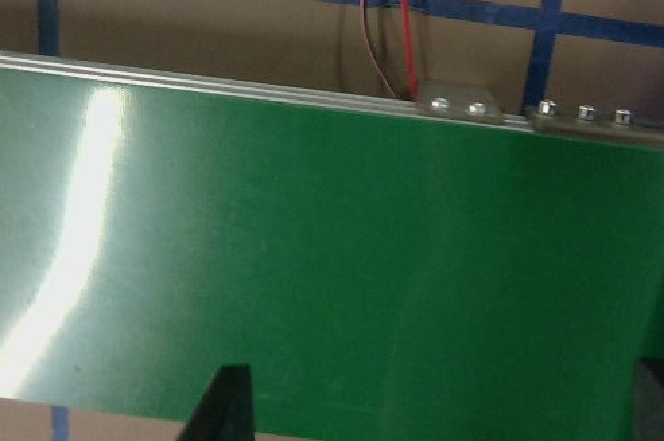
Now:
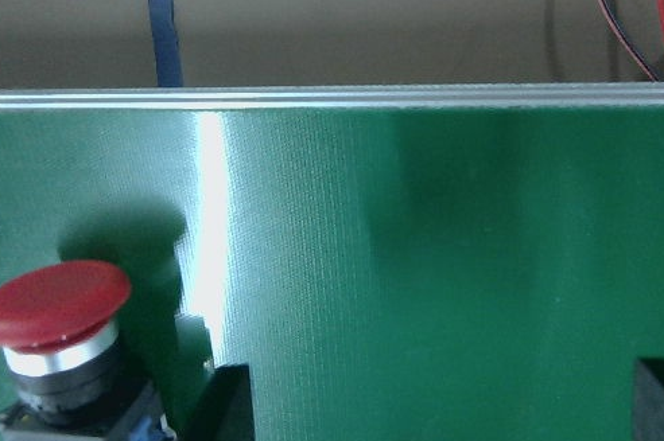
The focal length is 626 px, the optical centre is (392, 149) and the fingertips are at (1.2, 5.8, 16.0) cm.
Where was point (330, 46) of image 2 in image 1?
[178, 41]
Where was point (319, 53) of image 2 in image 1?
[169, 45]
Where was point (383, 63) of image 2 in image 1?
[217, 60]
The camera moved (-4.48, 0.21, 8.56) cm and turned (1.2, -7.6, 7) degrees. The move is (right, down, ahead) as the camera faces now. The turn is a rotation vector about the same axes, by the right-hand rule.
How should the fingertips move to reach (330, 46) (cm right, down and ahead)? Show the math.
Same point in image 1: (178, 41)
Lens distortion: small
With the camera's turn undone = (178, 41) rotated by (-1.2, 7.6, -7) degrees = (257, 79)
Parallax in x = 257 - 330 = -73 px
Pixels from centre = 257 - 392 = -135 px
Depth = (focal length × move right - pixels from centre × move ahead) / parallax = (626 × (-4.48) - (-135) × 8.56) / (-73) = (-2804.48 - (-1155.6)) / (-73) = -1648.88 / (-73) = 22.6 cm
Right of the camera = (x - centre x) × depth / focal length = (330 - 392) × 22.6 / 626 = -2.2 cm
Down from the camera = (y - centre y) × depth / focal length = (46 - 149) × 22.6 / 626 = -3.7 cm
Offset = (right, down, depth) - fingertips = (-2.2, -3.7, 22.6) - (1.2, 5.8, 16.0) = (-3.4, -9.5, 6.6) cm
Between the fingers? no
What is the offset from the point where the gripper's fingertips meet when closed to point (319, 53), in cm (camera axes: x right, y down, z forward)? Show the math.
Same point in image 1: (169, 45)
Lens distortion: small
With the camera's turn undone = (169, 45) rotated by (-1.2, 7.6, -7) degrees = (250, 84)
Parallax in x = 250 - 319 = -69 px
Pixels from centre = 250 - 392 = -142 px
Depth = (focal length × move right - pixels from centre × move ahead) / parallax = (626 × (-4.48) - (-142) × 8.56) / (-69) = (-2804.48 - (-1215.52)) / (-69) = -1588.96 / (-69) = 23.0 cm
Right of the camera = (x - centre x) × depth / focal length = (319 - 392) × 23.0 / 626 = -2.7 cm
Down from the camera = (y - centre y) × depth / focal length = (53 - 149) × 23.0 / 626 = -3.5 cm
Offset = (right, down, depth) - fingertips = (-2.7, -3.5, 23.0) - (1.2, 5.8, 16.0) = (-3.9, -9.3, 7.0) cm
Between the fingers? no
